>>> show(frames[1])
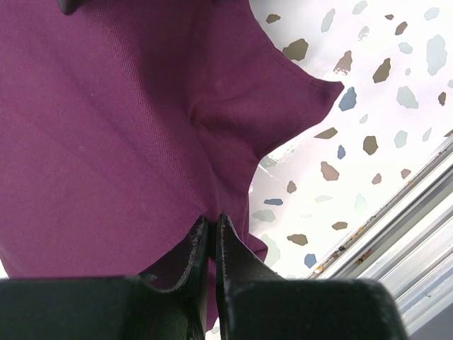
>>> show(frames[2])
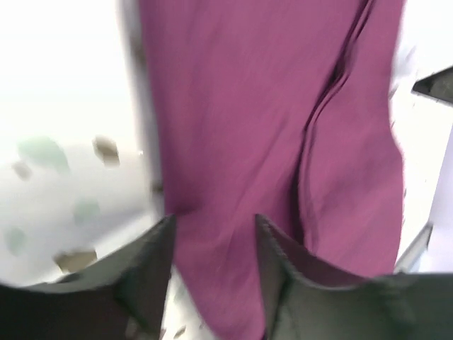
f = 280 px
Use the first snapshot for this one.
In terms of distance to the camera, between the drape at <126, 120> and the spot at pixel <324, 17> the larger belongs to the spot at pixel <324, 17>.
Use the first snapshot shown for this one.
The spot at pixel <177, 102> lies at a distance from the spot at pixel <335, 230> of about 179 mm.
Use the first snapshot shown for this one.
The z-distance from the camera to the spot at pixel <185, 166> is 141 mm.
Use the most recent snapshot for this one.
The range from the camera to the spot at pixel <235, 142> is 178 mm.
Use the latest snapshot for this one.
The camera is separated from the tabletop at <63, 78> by 114 mm.
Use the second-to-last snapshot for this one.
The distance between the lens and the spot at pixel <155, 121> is 139 mm.
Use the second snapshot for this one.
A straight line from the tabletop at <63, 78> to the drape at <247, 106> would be 103 mm long.
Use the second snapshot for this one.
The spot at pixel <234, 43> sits 158 mm from the camera.
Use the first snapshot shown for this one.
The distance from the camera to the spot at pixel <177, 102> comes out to 165 mm.
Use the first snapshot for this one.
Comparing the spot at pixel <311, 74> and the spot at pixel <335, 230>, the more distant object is the spot at pixel <335, 230>.
